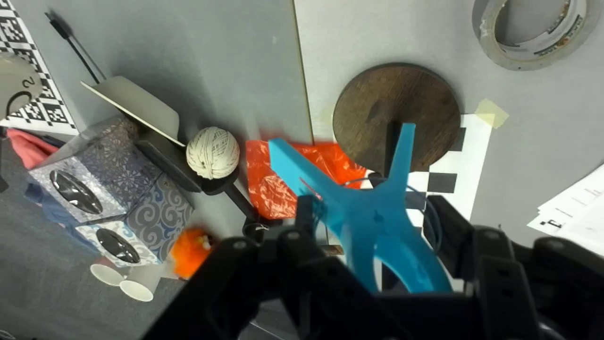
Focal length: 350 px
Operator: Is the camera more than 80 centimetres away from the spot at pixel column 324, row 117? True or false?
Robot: False.
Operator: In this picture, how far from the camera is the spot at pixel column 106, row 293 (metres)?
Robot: 2.970 metres.
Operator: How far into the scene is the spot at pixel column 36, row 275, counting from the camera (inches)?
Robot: 118.9 inches.
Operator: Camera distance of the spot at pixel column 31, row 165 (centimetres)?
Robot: 66.3 centimetres.
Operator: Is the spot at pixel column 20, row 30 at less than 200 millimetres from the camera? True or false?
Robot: False.
